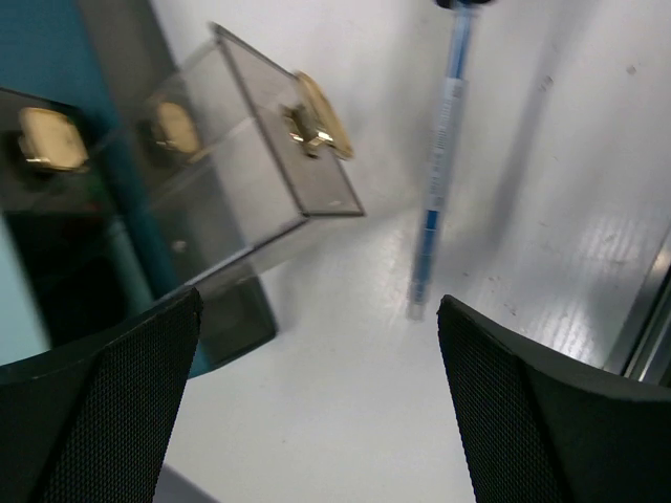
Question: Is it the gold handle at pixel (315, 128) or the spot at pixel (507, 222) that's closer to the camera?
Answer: gold handle at pixel (315, 128)

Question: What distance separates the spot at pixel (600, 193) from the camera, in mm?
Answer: 226

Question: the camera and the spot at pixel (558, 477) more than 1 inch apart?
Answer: yes

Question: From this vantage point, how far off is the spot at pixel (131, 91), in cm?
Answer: 29.6

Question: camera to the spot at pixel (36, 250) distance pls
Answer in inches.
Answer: 8.8

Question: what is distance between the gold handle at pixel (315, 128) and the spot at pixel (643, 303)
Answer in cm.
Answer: 20.3

